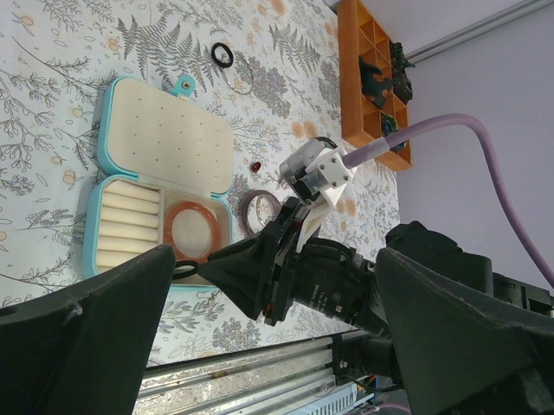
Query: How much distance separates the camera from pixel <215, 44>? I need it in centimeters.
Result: 47.9cm from the camera.
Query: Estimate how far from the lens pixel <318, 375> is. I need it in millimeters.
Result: 544mm from the camera.
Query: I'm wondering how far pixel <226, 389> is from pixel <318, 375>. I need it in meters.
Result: Roughly 0.191m in a straight line.
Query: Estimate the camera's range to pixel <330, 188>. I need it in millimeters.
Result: Somewhere near 231mm.
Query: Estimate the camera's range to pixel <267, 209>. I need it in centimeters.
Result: Somewhere near 51.0cm.
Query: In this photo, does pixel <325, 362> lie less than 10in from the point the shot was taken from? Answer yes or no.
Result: no
